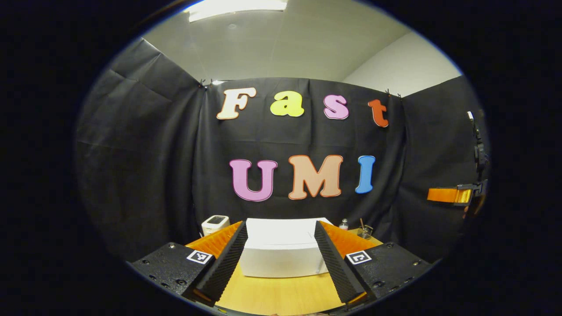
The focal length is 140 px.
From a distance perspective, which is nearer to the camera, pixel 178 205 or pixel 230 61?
pixel 178 205

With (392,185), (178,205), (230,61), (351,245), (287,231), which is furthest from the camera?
(230,61)

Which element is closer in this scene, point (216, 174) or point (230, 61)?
point (216, 174)

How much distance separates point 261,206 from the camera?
84.2 centimetres

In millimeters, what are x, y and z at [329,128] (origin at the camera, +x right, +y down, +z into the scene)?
(328, -235, 860)

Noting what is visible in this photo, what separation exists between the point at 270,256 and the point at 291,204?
459mm

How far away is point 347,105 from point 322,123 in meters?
0.28

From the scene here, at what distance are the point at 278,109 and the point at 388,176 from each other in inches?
38.25

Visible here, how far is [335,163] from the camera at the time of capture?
0.82 metres

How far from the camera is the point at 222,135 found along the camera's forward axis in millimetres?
897

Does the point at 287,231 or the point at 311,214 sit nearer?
the point at 287,231

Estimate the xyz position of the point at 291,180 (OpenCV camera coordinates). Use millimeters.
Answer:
(68, 135, 831)

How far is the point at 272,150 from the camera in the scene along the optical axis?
85.7 centimetres

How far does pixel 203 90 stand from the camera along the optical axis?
37.70 inches

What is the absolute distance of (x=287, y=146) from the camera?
85.1 cm

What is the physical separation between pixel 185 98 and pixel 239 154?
638 millimetres

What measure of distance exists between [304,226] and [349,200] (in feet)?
1.44

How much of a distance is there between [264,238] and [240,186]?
48.1cm

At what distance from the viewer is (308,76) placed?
124.8 centimetres

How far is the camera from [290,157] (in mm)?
841

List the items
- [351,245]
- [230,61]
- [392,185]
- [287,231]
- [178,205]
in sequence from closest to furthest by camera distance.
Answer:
[351,245] → [287,231] → [178,205] → [392,185] → [230,61]

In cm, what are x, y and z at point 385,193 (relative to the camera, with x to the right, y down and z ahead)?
(80.9, 29.1, 82.5)

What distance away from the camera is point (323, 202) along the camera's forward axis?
81.5 centimetres
